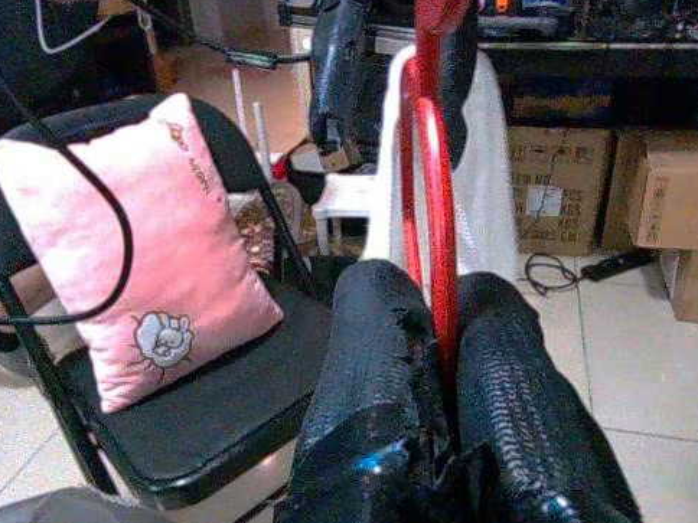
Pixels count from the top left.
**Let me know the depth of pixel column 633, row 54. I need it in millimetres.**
1120

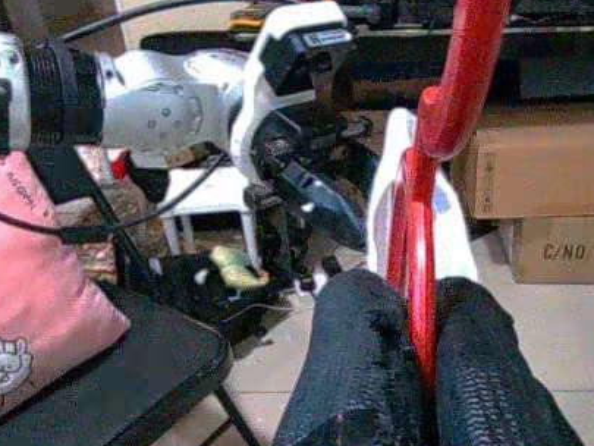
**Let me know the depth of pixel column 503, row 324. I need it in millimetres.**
77

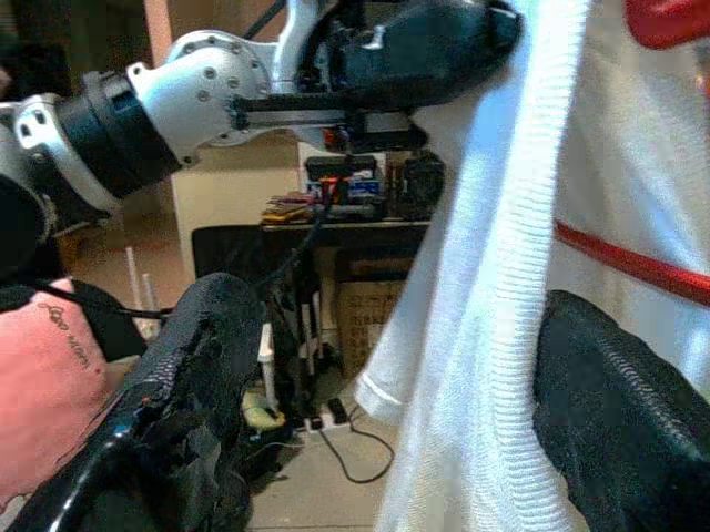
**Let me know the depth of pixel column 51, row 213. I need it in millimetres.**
234

